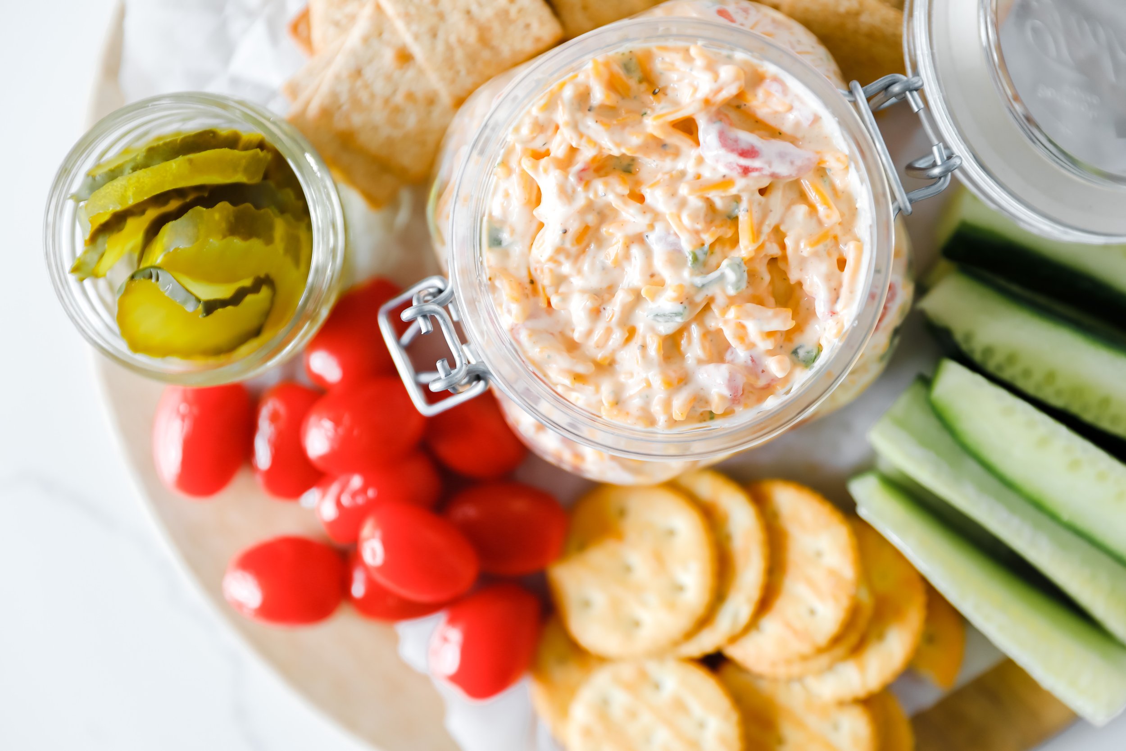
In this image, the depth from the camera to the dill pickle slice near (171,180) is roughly 25.6 centimetres.
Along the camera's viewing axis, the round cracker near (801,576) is 30.6 centimetres out.
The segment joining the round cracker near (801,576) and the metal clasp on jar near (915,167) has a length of 11.5 centimetres.
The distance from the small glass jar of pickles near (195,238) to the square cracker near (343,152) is 5.9 centimetres.
